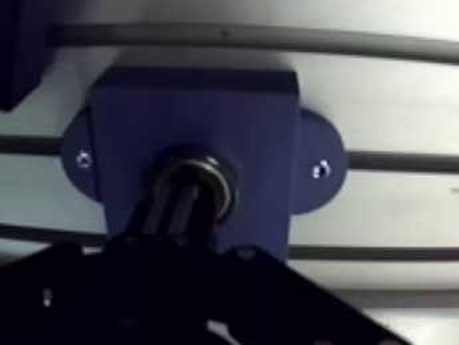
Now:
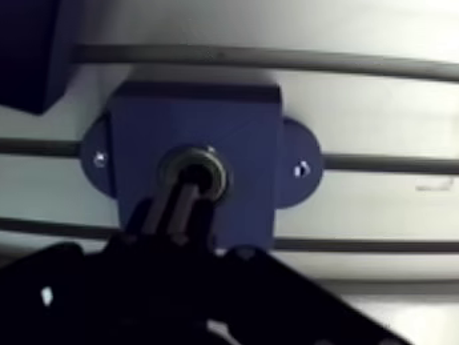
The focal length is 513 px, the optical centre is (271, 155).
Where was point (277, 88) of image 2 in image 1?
[292, 74]
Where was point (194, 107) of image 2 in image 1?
[193, 99]
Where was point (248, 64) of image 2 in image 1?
[257, 46]
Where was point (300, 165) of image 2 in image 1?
[319, 165]
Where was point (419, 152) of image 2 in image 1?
[457, 149]
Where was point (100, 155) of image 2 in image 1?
[83, 153]
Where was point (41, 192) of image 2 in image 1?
[21, 194]
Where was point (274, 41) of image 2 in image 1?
[289, 19]
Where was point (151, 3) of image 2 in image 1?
out of view
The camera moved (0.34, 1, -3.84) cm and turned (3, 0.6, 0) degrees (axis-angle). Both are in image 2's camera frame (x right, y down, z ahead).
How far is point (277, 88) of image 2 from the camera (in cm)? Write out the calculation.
Match in image 1: (292, 74)
Lens distortion: small
With the camera's turn undone = (292, 74) rotated by (-3, -0.6, 0) degrees = (286, 101)
Shift in y = 101 - 88 = 13 px
Pixels from centre = 101 - 155 = -54 px
Depth = (focal length × move down - pixels from centre × move ahead) / shift = (513 × 1 - (-54) × (-3.84)) / 13 = (513 - 207.36) / 13 = 305.64 / 13 = 23.5 cm
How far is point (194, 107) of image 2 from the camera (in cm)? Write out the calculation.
Match in image 1: (193, 99)
Lens distortion: small
With the camera's turn undone = (193, 99) rotated by (-3, -0.6, 0) degrees = (188, 126)
Shift in y = 126 - 107 = 19 px
Pixels from centre = 126 - 155 = -29 px
Depth = (focal length × move down - pixels from centre × move ahead) / shift = (513 × 1 - (-29) × (-3.84)) / 19 = (513 - 111.36) / 19 = 401.64 / 19 = 21.1 cm
